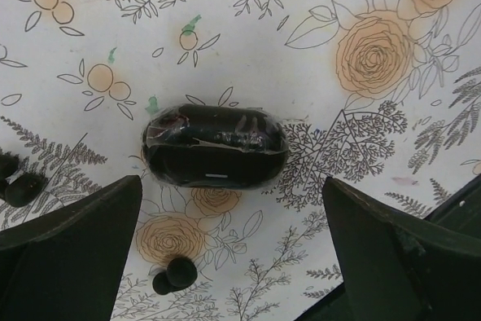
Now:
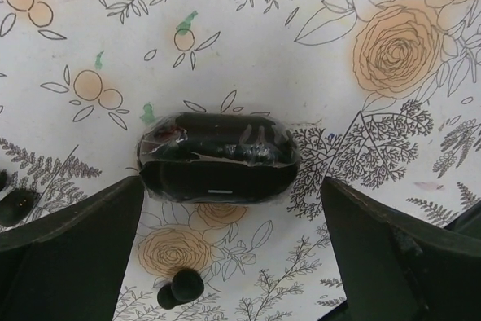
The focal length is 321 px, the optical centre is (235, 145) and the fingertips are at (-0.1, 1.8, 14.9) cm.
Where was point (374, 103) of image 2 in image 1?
[355, 102]
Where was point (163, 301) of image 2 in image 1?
[158, 286]
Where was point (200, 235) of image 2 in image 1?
[195, 223]
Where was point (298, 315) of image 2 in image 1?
[285, 307]
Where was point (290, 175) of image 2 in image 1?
[280, 162]
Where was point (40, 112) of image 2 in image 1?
[55, 101]
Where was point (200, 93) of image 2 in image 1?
[201, 88]
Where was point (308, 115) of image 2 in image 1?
[296, 111]
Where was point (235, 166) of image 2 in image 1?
[231, 151]
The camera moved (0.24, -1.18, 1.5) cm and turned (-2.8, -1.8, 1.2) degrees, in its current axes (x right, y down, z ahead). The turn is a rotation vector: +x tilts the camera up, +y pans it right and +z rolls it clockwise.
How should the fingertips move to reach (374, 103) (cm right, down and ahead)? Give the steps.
Same point in image 1: (355, 102)
Lens distortion: small
Corrected for the turn = (355, 102) rotated by (2.8, 1.8, -1.2) degrees = (367, 83)
Shift in y = 83 - 103 = -20 px
Pixels from centre = 83 - 145 = -62 px
Depth = (focal length * move down - pixels from centre * move ahead) / shift = (321 * (-1.18) - (-62) * 1.5) / (-20) = (-378.78 - (-93)) / (-20) = -285.78 / (-20) = 14.3 cm
Right of the camera = (x - centre x) * depth / focal length = (374 - 235) * 14.3 / 321 = 6.2 cm
Down from the camera = (y - centre y) * depth / focal length = (103 - 145) * 14.3 / 321 = -1.9 cm
From the fingertips = (right, down, depth) - fingertips = (6.2, -1.9, 14.3) - (-0.1, 1.8, 14.9) = (6.3, -3.7, -0.6) cm
Would the fingertips close on that exact spot? no
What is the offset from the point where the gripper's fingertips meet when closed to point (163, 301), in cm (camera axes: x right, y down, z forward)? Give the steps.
Same point in image 1: (158, 286)
Lens distortion: small
Corrected for the turn = (158, 286) rotated by (2.8, 1.8, -1.2) degrees = (173, 268)
Shift in y = 268 - 301 = -33 px
Pixels from centre = 268 - 145 = 123 px
Depth = (focal length * move down - pixels from centre * move ahead) / shift = (321 * (-1.18) - 123 * 1.5) / (-33) = (-378.78 - 184.5) / (-33) = -563.28 / (-33) = 17.1 cm
Right of the camera = (x - centre x) * depth / focal length = (163 - 235) * 17.1 / 321 = -3.8 cm
Down from the camera = (y - centre y) * depth / focal length = (301 - 145) * 17.1 / 321 = 8.3 cm
From the fingertips = (right, down, depth) - fingertips = (-3.8, 8.3, 17.1) - (-0.1, 1.8, 14.9) = (-3.7, 6.5, 2.2) cm
Would the fingertips close on that exact spot? no
